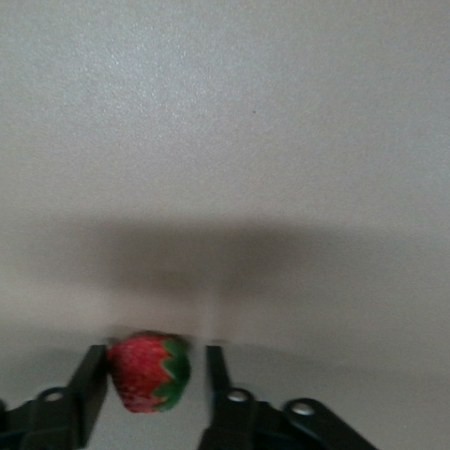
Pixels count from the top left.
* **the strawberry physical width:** 3 cm.
